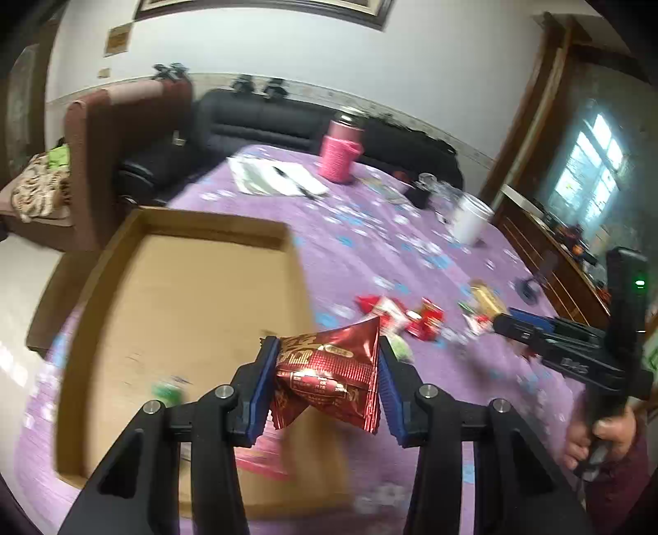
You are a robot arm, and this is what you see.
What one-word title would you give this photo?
Gripping
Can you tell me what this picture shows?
A gripper holds a shiny red packet above a cardboard box on a table with a purple patterned cloth, with a sofa behind it and a hand holding another gripper at the right.
Camera-to-red foil packet located at 329,375 range?
around 9.6 centimeters
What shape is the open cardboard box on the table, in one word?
Rectangular
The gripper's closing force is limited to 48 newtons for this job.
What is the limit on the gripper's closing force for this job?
The closing force is limited to 48 newtons.
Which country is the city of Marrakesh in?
Marrakesh is in Morocco.
